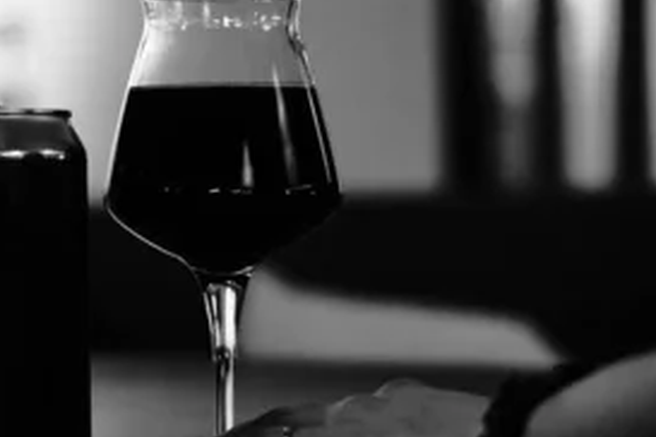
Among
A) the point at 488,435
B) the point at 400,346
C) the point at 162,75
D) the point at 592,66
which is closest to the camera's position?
the point at 488,435

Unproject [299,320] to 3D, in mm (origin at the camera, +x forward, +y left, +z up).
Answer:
(2703, 41, -144)

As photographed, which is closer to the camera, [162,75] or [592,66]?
[162,75]

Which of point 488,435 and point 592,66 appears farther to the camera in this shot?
point 592,66

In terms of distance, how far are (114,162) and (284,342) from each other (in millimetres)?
1752

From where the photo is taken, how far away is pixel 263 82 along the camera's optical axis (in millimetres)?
961

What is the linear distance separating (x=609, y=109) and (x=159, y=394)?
11.8 feet

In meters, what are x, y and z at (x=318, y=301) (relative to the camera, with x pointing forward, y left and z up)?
(2.66, 0.01, -0.11)

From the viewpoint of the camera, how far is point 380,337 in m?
2.62

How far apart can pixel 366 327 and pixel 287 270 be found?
15 centimetres

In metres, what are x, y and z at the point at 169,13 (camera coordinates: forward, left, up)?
(0.97, 0.08, 0.10)

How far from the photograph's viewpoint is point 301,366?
1660mm

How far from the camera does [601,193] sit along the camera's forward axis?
229 centimetres

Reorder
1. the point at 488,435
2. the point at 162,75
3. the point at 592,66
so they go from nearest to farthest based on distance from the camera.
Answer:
the point at 488,435 < the point at 162,75 < the point at 592,66

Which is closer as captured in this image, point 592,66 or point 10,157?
point 10,157

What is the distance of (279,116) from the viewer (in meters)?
0.97

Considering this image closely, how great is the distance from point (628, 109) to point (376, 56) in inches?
51.0

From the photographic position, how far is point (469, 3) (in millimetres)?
3997

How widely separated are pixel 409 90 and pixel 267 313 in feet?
4.10

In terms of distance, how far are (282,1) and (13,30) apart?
11.0 feet

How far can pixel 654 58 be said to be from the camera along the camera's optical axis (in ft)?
17.0

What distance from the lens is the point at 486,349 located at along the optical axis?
8.01ft

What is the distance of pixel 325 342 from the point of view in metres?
2.68
